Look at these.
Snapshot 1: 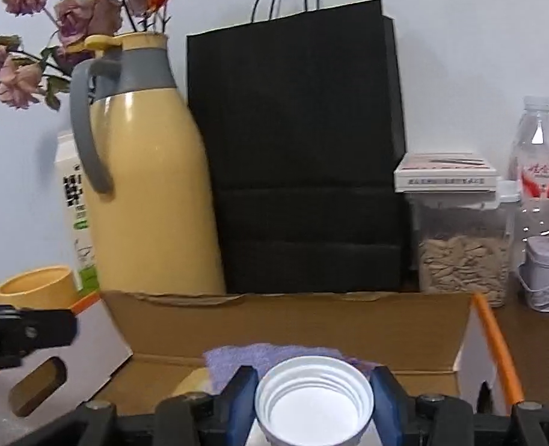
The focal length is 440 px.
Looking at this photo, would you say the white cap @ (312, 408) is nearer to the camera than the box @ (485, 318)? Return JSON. {"value": true}
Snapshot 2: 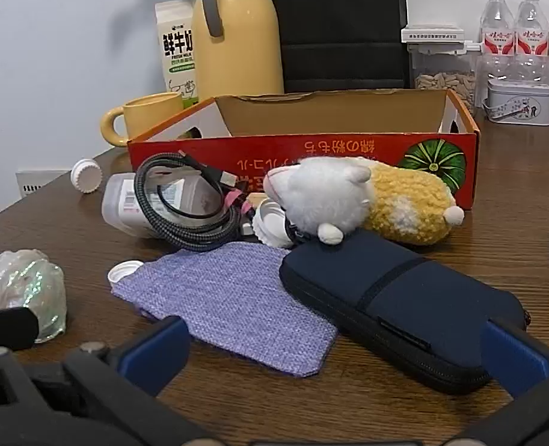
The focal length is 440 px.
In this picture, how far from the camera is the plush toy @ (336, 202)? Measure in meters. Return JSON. {"value_m": 0.253}
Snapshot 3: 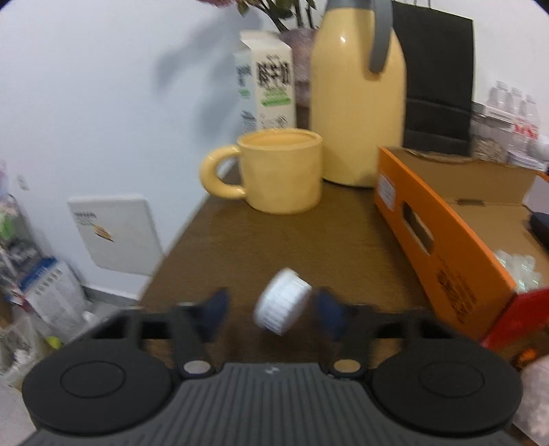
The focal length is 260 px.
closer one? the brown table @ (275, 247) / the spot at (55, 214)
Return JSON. {"value": "brown table @ (275, 247)"}
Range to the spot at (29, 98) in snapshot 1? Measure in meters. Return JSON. {"value_m": 0.506}
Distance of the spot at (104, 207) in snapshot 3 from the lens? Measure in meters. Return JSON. {"value_m": 0.749}
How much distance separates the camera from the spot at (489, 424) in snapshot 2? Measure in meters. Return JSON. {"value_m": 0.059}
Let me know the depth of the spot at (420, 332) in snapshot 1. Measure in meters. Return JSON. {"value_m": 0.312}
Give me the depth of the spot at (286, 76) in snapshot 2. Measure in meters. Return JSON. {"value_m": 0.752}
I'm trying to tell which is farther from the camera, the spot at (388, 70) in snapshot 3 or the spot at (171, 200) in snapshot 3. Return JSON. {"value": "spot at (171, 200) in snapshot 3"}
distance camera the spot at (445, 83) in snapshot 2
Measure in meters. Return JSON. {"value_m": 0.640}
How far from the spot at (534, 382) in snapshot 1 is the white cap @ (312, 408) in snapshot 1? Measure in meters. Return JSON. {"value_m": 0.252}
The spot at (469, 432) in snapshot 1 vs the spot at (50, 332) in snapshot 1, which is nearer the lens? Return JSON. {"value": "spot at (469, 432) in snapshot 1"}
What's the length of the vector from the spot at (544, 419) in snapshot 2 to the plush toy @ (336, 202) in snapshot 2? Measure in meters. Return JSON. {"value_m": 0.200}
